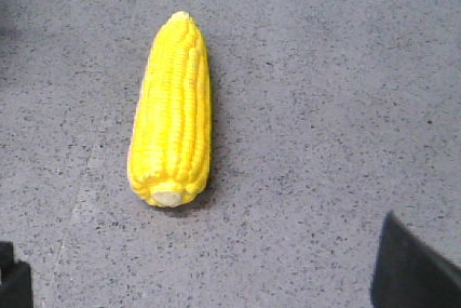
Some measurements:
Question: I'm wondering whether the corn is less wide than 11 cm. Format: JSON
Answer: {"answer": true}

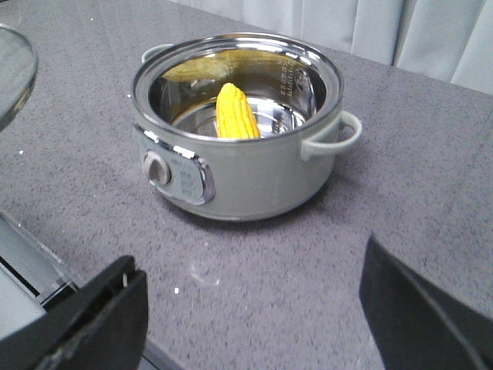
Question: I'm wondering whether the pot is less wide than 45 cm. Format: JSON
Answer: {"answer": true}

